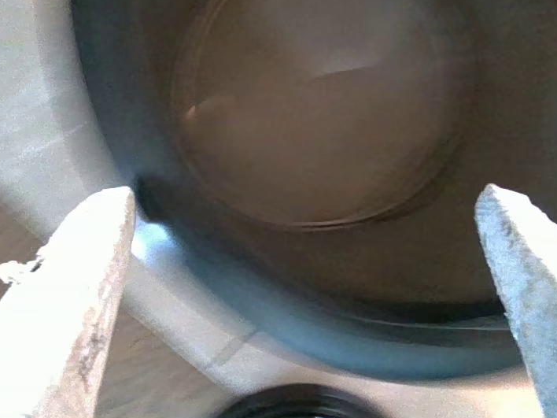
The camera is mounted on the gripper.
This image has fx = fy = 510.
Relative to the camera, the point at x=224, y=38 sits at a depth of 40.0 cm.
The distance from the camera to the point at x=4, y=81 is 43.0 cm.
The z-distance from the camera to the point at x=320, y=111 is 41.1 cm.
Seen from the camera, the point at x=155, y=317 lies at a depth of 46.1 cm.
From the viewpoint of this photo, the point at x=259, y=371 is 47.2 cm away.
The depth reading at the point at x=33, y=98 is 43.3 cm.
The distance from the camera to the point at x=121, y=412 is 47.4 cm.
